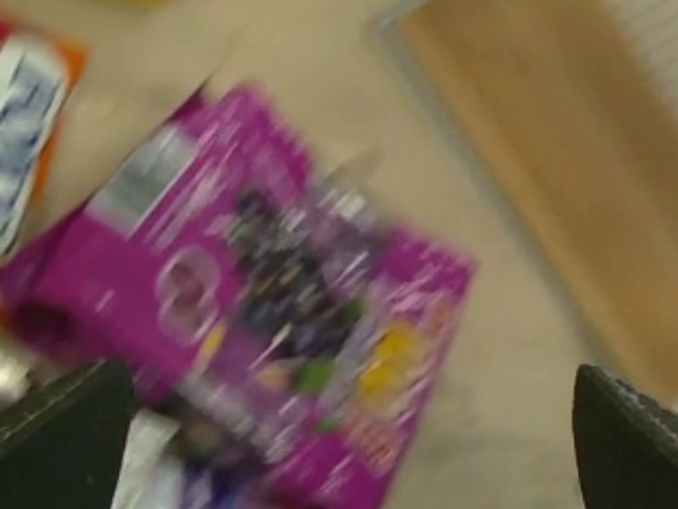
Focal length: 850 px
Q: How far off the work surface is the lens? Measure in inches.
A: Approximately 14.6 inches
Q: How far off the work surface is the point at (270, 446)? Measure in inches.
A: Approximately 2.8 inches
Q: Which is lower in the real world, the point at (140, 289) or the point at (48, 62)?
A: The point at (48, 62)
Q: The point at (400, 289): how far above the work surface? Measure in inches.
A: Approximately 2.4 inches
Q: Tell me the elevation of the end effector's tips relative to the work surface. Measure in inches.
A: Approximately 9.4 inches
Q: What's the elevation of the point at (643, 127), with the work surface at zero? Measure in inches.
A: Approximately 0.0 inches
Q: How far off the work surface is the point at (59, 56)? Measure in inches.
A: Approximately 1.3 inches
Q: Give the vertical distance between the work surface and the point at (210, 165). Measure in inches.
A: Approximately 2.2 inches
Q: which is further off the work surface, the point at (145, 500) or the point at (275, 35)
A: The point at (145, 500)
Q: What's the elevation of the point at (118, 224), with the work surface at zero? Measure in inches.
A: Approximately 2.3 inches
